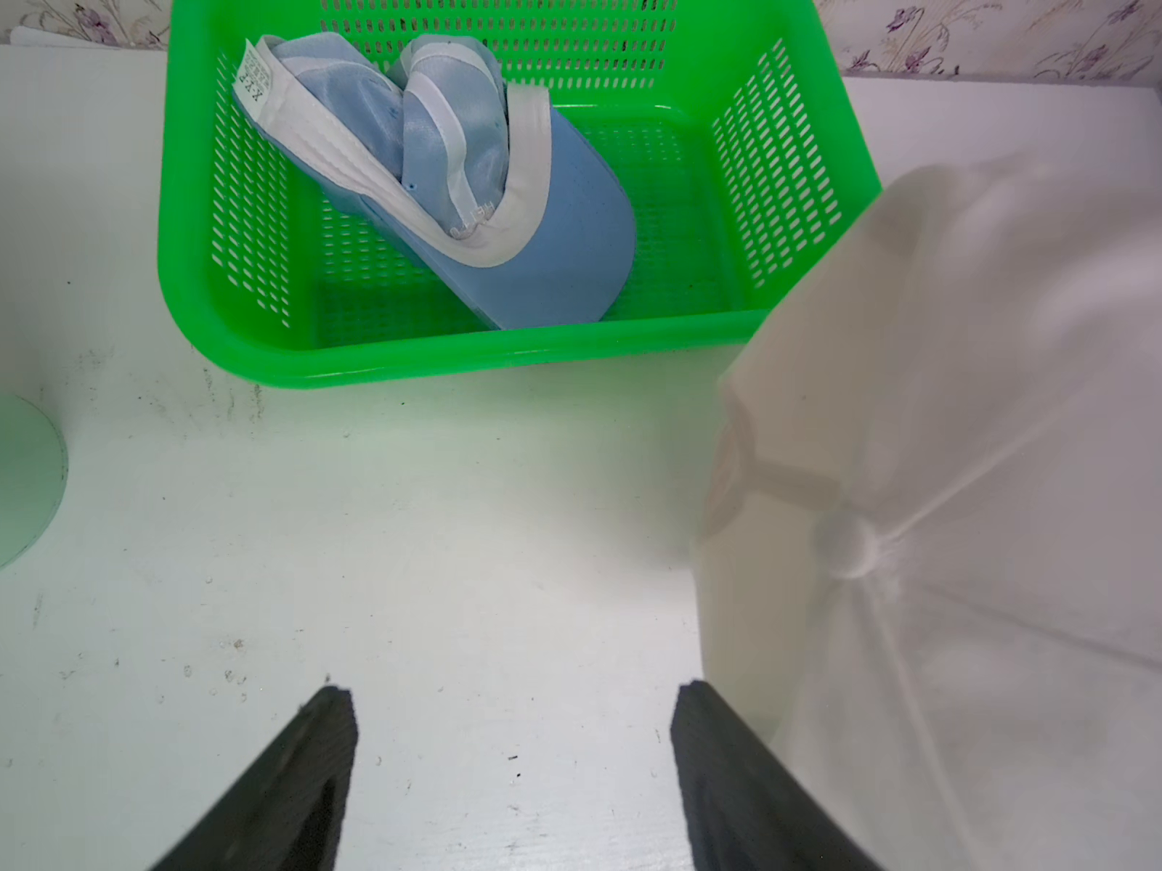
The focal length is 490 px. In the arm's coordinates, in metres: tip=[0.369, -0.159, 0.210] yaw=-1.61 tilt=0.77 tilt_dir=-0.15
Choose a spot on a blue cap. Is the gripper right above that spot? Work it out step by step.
Blue cap: pixel (509, 226)
Going straight down, the gripper lands at: (481, 628)
Error right in the image: about 0.013 m
Error up in the image: about 0.245 m
Image right, in the arm's axes = (cos(yaw), sin(yaw)) = (cos(-1.61), sin(-1.61)) = (-0.039, -0.999)
Image up, in the arm's axes = (-sin(yaw), cos(yaw)) = (0.999, -0.039)
Move = error right * image right + error up * image up = 0.013 * (-0.039, -0.999) + 0.245 * (0.999, -0.039) = (0.244, -0.023) m
Target = tip + move = (0.369, -0.159) + (0.244, -0.023) = (0.613, -0.182) m
Distance to move = sqrt(0.244^2 + (-0.023)^2) = 0.245 m
Lined up (within 0.02 m)? 0.245 >= 0.02, so no
